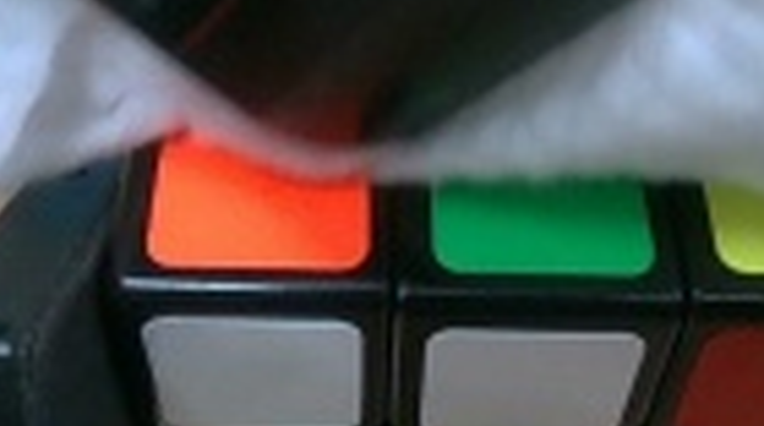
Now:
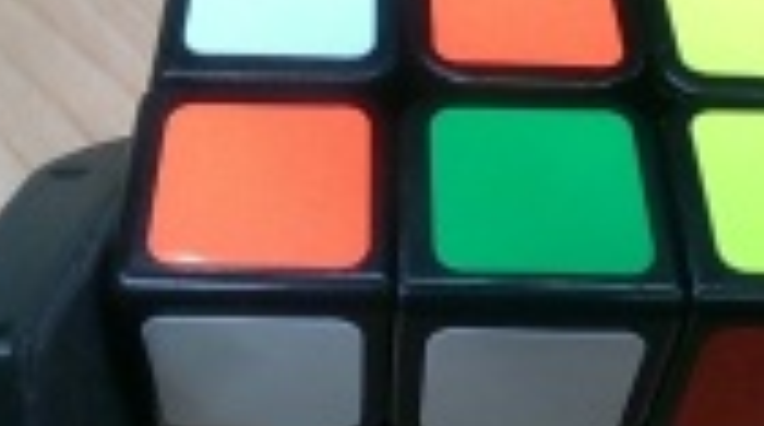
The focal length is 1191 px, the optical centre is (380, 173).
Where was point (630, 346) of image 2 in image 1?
on the gripper
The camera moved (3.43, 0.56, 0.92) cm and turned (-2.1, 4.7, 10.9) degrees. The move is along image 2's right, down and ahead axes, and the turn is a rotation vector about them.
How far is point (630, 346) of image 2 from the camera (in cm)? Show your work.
Same point in image 1: it moves with the camera, so can't triangulate
Depth ≈ 7.2 cm
